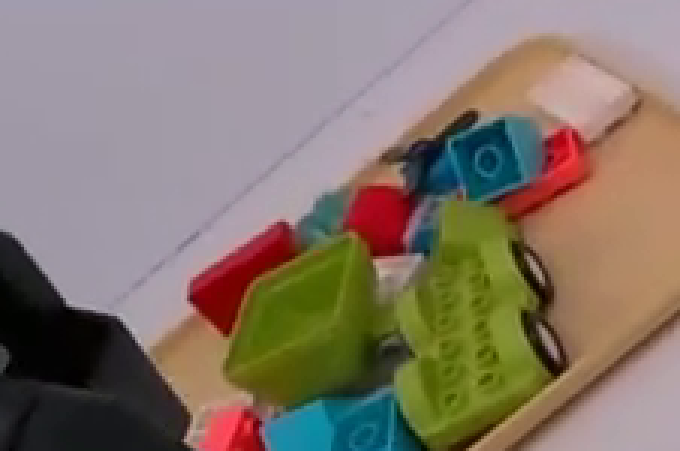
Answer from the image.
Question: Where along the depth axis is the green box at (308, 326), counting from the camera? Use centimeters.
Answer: about 49.9 centimeters

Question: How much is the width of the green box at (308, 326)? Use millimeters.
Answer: about 73 millimeters

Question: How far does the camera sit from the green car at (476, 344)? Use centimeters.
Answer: about 44.9 centimeters

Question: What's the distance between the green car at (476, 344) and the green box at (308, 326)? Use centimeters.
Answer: about 8.8 centimeters

